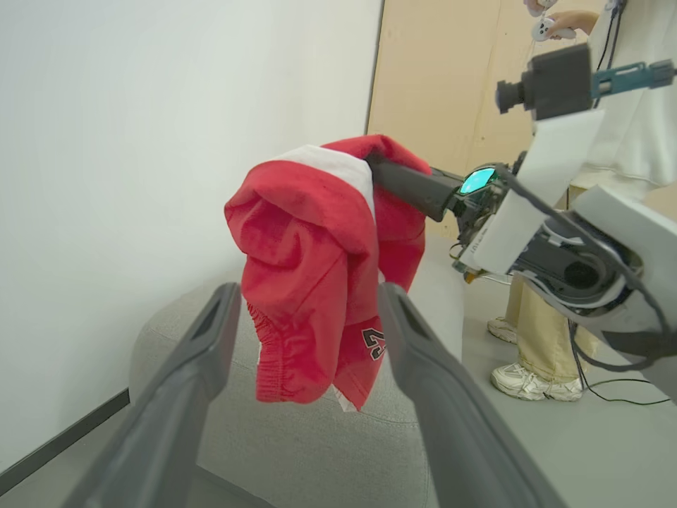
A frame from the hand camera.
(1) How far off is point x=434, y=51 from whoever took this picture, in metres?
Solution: Maybe 1.713 metres.
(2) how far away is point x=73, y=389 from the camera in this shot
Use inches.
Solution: Its depth is about 27.1 inches.
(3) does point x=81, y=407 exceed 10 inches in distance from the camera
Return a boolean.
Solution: true
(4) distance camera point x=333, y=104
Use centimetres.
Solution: Roughly 151.8 centimetres from the viewpoint.
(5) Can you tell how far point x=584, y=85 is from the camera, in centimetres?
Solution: I'd say 14.9 centimetres.
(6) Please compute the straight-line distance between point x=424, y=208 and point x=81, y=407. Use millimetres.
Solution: It comes to 892 millimetres.
